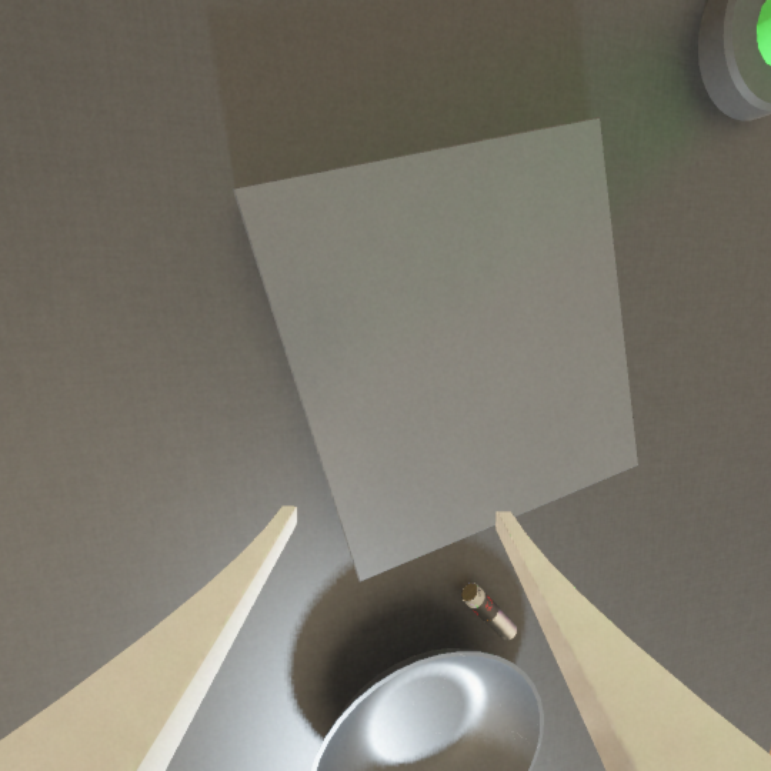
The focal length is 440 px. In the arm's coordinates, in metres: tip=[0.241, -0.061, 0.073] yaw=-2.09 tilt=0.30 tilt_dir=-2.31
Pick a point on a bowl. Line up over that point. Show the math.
Bowl: pixel (439, 717)
Going straight down, the gripper lands at: (351, 438)
Gap right in the picture ≈ 0.072 m
Gap up in the picture ≈ -0.227 m
Picture right, in the arm's axes = (cos(yaw), sin(yaw)) = (cos(-2.09), sin(-2.09)) = (-0.496, -0.868)
Picture up, in the arm's axes = (-sin(yaw), cos(yaw)) = (0.868, -0.496)
Move = gap right * picture right + gap up * picture up = 0.072 * (-0.496, -0.868) + (-0.227) * (0.868, -0.496) = (-0.233, 0.050) m
New position = tip + move = (0.241, -0.061) + (-0.233, 0.050) = (0.008, -0.011) m
Length of the move = sqrt((-0.233)^2 + 0.050^2) = 0.238 m
Lined up to begin with (within 0.02 m)? 0.238 >= 0.02, so no
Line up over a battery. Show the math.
Battery: pixel (489, 611)
Going straight down, the gripper lands at: (351, 438)
Gap right in the picture ≈ 0.101 m
Gap up in the picture ≈ -0.138 m
Picture right, in the arm's axes = (cos(yaw), sin(yaw)) = (cos(-2.09), sin(-2.09)) = (-0.496, -0.868)
Picture up, in the arm's axes = (-sin(yaw), cos(yaw)) = (0.868, -0.496)
Move = gap right * picture right + gap up * picture up = 0.101 * (-0.496, -0.868) + (-0.138) * (0.868, -0.496) = (-0.170, -0.019) m
New position = tip + move = (0.241, -0.061) + (-0.170, -0.019) = (0.071, -0.080) m
Length of the move = sqrt((-0.170)^2 + (-0.019)^2) = 0.171 m
Lined up to begin with (within 0.02 m)? 0.171 >= 0.02, so no
